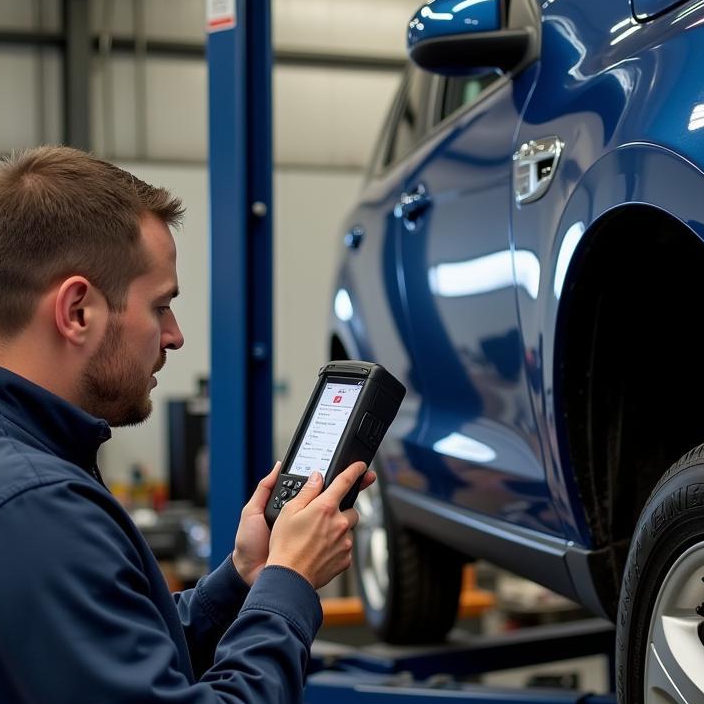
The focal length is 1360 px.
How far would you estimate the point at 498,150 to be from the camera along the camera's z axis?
222cm

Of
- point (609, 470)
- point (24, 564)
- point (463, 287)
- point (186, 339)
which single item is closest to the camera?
point (24, 564)

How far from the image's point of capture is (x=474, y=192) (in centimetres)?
233

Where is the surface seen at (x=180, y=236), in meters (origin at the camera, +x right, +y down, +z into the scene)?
(-1.20, -0.81, 9.62)

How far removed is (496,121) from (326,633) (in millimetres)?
2912

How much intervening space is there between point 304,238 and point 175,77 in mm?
1634

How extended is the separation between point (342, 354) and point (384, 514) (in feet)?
1.96

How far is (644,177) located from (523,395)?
60 centimetres

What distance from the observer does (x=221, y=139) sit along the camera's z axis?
2674 millimetres

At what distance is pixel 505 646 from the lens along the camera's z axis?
11.2ft

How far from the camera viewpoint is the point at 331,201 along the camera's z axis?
34.6 feet

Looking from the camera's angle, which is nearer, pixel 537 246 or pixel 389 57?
pixel 537 246

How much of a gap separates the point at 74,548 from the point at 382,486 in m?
2.03

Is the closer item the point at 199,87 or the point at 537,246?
the point at 537,246

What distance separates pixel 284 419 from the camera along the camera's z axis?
34.0 ft

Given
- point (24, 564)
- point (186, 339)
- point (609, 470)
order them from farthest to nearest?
point (186, 339)
point (609, 470)
point (24, 564)

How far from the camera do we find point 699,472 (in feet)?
4.87

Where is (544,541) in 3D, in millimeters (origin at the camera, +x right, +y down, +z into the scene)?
(301, 297, 2114)

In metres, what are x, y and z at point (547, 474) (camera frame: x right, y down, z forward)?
(0.30, 0.19, 2.04)

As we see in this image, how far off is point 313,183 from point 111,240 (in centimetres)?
930

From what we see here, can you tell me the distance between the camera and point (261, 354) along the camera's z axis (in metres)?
2.69

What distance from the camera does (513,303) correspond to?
209cm

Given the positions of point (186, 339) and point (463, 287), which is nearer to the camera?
point (463, 287)
